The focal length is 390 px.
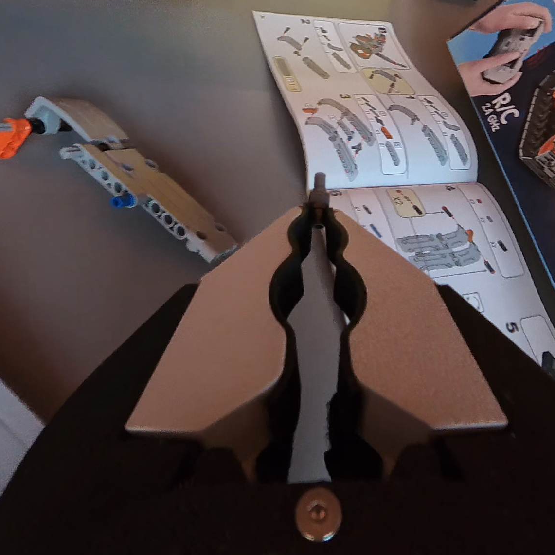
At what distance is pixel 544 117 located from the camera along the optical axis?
0.204 metres

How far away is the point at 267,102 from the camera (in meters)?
0.256

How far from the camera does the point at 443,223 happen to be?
223 millimetres

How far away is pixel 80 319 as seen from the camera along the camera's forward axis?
0.594 ft

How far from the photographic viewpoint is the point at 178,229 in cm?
18.9

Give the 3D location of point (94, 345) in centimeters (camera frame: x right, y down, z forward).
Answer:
(-7.4, 2.7, 17.7)

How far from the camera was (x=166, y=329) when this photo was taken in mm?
88

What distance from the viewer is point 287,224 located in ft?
0.389

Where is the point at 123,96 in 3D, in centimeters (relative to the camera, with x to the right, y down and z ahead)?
(-9.1, -11.0, 23.9)

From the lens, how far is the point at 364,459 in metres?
0.172

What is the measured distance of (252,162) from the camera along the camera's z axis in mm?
232

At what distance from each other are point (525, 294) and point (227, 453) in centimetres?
21.6

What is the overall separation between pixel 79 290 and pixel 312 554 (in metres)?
0.166

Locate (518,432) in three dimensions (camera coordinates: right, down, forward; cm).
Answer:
(3.9, 2.5, 6.2)
